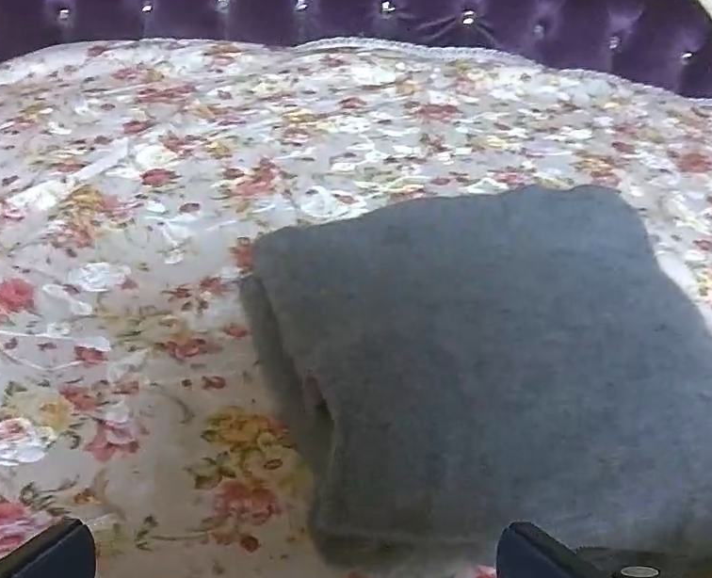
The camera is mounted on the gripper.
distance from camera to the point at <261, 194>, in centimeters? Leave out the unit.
43.5

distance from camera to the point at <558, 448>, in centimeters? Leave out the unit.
21.7

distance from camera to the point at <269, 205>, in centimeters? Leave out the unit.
42.6

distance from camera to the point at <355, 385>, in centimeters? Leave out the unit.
21.8

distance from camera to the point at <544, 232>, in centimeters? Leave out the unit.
35.8

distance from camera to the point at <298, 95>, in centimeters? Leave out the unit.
60.1

